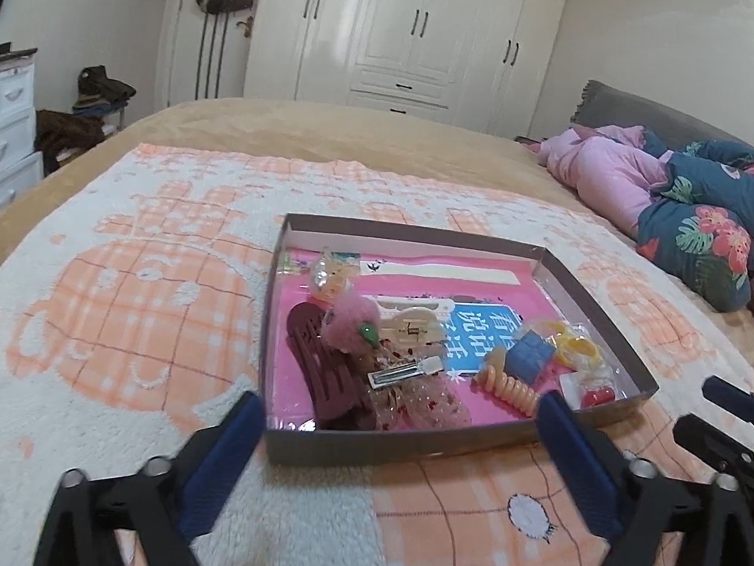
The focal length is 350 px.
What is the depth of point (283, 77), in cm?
201.6
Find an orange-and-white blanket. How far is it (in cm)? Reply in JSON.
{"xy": [117, 280], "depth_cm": 22.4}
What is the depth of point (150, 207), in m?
0.33
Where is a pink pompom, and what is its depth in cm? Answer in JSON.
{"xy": [351, 326], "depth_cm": 19.4}
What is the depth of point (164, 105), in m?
2.23
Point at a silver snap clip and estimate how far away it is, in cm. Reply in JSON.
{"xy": [404, 372], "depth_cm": 20.1}
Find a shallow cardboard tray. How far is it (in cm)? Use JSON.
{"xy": [591, 307], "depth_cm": 31.8}
